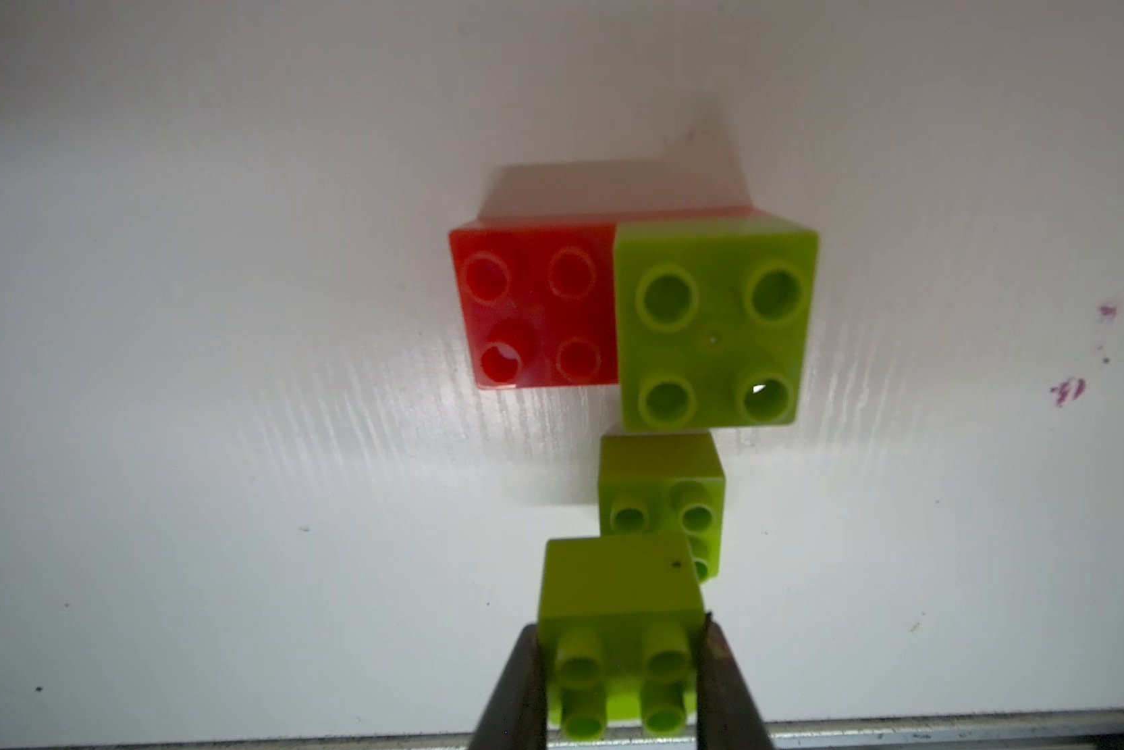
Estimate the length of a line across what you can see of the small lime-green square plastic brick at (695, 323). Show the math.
Actual size ≈ 3.2 cm
Endpoints: (617, 327), (808, 318)
Size in pixels = sqrt((808 - 617)^2 + (327 - 318)^2) = 191 px
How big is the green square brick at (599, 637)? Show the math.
Actual size ≈ 3.1 cm
Endpoints: (539, 641), (702, 631)
Size in pixels = sqrt((702 - 539)^2 + (641 - 631)^2) = 163 px
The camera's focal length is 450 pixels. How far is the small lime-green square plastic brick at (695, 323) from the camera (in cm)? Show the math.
Distance = focal length * actual size / size in pixels = 450 * 3.2 / 191 = 7.5 cm
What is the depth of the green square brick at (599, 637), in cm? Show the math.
Distance = focal length * actual size / size in pixels = 450 * 3.1 / 163 = 8.6 cm
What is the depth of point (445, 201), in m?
0.103
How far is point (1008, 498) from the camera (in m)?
0.141
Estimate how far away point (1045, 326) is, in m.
0.119
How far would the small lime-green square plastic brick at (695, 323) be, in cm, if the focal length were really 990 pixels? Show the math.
Distance = focal length * actual size / size in pixels = 990 * 3.2 / 191 = 16.6 cm
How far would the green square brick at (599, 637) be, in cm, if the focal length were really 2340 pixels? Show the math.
Distance = focal length * actual size / size in pixels = 2340 * 3.1 / 163 = 44.5 cm
